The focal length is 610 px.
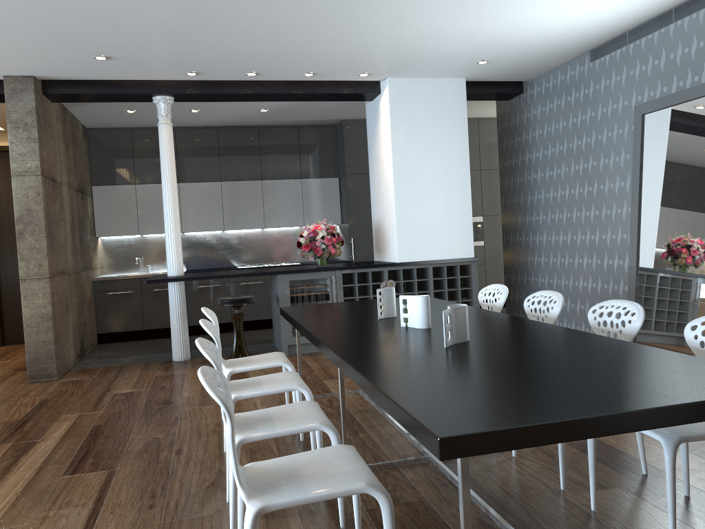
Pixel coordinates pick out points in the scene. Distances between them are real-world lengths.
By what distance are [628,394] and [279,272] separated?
5.02 meters

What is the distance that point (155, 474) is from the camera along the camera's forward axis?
3379 mm

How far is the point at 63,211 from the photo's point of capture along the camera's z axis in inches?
268

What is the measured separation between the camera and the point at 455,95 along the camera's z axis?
6.97 metres

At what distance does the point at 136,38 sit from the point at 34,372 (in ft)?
11.0

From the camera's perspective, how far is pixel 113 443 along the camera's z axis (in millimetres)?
3972

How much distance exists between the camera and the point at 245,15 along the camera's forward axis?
470cm

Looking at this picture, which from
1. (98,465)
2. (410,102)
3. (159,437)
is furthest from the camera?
(410,102)

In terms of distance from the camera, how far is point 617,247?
19.5 feet

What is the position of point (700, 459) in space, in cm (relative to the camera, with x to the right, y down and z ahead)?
(179, 100, 315)

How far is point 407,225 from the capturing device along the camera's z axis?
689cm

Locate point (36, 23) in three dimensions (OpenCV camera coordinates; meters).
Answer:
(-2.38, -1.82, 4.61)

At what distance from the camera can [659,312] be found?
5.21 metres

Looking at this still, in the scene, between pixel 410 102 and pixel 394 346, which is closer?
pixel 394 346

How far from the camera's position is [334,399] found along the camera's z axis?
4.75 m

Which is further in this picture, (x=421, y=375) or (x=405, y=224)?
(x=405, y=224)

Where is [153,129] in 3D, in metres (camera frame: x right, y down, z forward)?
(-2.85, -1.93, 8.76)

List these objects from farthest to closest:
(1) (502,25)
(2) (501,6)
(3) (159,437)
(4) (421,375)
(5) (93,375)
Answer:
(5) (93,375)
(1) (502,25)
(2) (501,6)
(3) (159,437)
(4) (421,375)

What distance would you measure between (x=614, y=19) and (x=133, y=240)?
694 cm

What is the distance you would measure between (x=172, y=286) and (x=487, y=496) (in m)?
4.73

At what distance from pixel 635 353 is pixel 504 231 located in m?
5.94

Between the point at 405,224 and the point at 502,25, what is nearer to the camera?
the point at 502,25

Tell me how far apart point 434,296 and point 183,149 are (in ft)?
14.1
